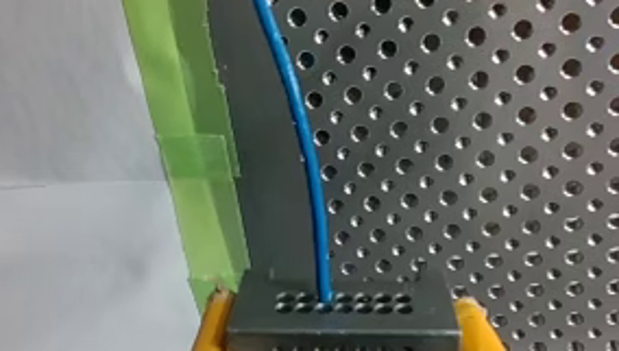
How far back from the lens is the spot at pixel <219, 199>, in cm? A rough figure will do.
36 cm
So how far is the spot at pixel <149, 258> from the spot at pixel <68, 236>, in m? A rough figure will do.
0.05 m
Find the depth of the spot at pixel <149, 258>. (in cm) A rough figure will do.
40 cm
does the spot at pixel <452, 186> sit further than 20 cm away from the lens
yes
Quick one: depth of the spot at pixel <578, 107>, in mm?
302 mm
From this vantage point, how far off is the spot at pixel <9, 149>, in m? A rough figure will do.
0.40 m
